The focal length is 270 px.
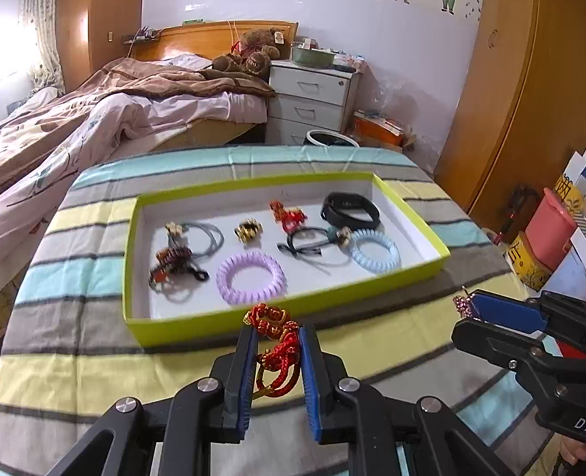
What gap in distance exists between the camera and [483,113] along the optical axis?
853 mm

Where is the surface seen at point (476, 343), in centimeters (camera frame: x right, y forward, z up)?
(9.6, 10.8, -5.1)

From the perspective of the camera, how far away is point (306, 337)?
0.350 ft

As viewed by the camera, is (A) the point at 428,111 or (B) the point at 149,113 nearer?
(B) the point at 149,113

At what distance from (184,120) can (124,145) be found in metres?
0.263

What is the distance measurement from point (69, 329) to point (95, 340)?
29mm

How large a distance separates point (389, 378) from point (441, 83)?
67.29 inches

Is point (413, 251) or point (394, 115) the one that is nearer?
point (413, 251)

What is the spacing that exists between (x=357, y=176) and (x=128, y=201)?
0.283m

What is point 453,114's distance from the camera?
52.37 inches

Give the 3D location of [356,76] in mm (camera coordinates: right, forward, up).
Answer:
(325, 1170, 828)

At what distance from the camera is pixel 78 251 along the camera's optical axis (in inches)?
8.18

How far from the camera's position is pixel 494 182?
0.772m

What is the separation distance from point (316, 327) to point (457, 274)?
18.2cm

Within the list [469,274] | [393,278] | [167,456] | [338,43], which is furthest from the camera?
[338,43]

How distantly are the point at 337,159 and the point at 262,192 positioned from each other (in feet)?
0.588

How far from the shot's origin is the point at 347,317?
205 millimetres

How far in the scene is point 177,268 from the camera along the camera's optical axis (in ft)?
0.655

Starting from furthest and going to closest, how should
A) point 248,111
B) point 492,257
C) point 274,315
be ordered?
point 248,111, point 492,257, point 274,315

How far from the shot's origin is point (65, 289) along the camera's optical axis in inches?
6.80

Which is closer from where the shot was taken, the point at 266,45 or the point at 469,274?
the point at 469,274

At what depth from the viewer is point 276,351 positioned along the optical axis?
11.2cm

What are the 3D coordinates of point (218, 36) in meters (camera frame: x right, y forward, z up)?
(-0.483, 1.431, 1.409)
